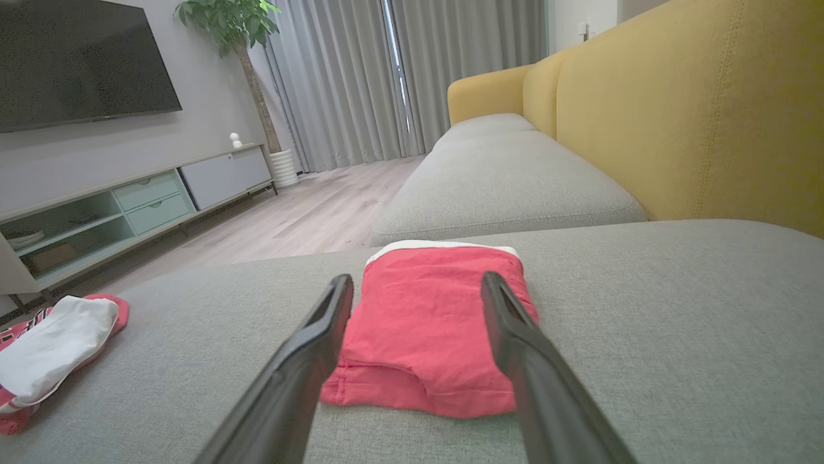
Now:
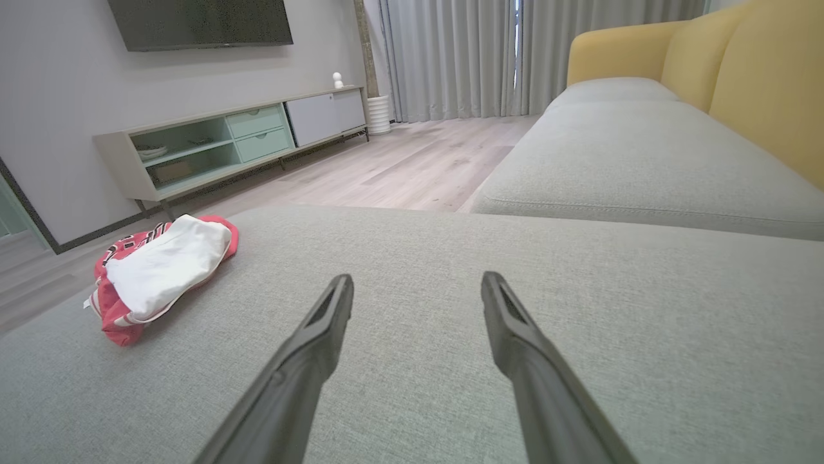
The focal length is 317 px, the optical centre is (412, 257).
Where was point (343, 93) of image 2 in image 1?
[242, 152]
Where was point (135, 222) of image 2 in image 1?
[13, 319]
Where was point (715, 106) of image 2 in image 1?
[559, 132]
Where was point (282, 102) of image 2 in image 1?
[176, 168]
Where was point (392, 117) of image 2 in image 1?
[299, 169]
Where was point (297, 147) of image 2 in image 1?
[199, 210]
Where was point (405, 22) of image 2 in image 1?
[297, 81]
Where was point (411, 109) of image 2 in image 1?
[316, 159]
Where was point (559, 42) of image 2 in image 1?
[438, 89]
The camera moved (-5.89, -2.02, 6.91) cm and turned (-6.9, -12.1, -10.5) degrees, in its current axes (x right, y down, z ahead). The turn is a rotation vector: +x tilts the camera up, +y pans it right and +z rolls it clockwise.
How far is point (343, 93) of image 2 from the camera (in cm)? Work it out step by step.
Match in image 1: (242, 152)
Lens distortion: small
With the camera's turn undone = (242, 152) rotated by (6.9, 12.1, 10.5) degrees = (338, 95)
Disparity in x = 338 - 343 = -5 px, too small to triangulate
Depth: about 268.7 cm
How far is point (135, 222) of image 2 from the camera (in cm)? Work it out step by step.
Match in image 1: (13, 319)
Lens distortion: too large to triangulate
Depth: about 185.5 cm
